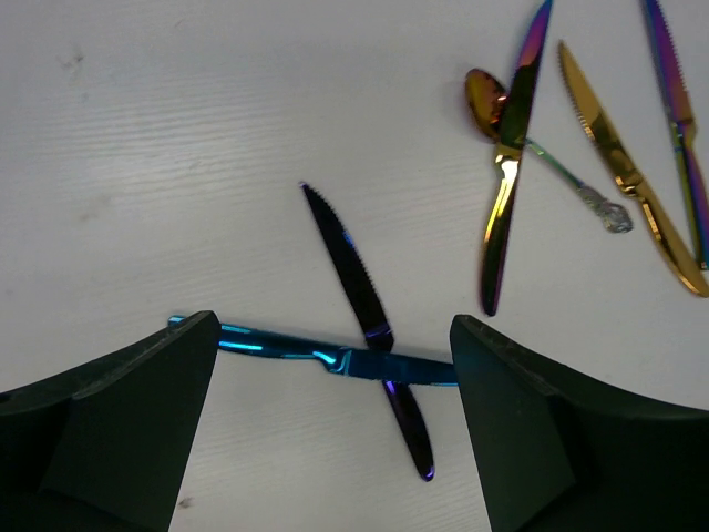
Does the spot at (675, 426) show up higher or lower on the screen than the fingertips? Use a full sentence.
In the photo, the spot at (675, 426) appears lower than the fingertips.
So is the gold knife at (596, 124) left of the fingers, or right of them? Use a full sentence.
In this image, the gold knife at (596, 124) sits on the gripper's right.
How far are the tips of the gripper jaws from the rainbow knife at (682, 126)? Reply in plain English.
Distance from the fingertips to the rainbow knife at (682, 126): 317 mm.
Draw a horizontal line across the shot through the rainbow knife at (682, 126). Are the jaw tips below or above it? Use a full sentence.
In the shot, the jaw tips are below the rainbow knife at (682, 126).
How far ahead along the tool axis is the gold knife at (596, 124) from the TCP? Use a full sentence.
The forward distance from the fingertips along the approach axis to the gold knife at (596, 124) is 188 mm.
